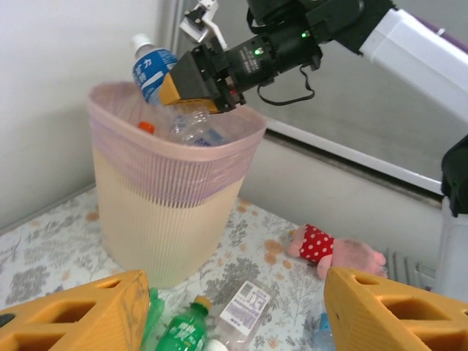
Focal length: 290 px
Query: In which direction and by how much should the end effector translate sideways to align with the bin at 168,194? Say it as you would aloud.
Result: nine centimetres left
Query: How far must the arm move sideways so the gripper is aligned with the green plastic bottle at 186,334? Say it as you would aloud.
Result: seven centimetres left
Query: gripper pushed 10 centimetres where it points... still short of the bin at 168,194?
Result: yep
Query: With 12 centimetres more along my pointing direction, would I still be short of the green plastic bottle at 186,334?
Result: yep
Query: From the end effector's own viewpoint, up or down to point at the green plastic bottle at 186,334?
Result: down
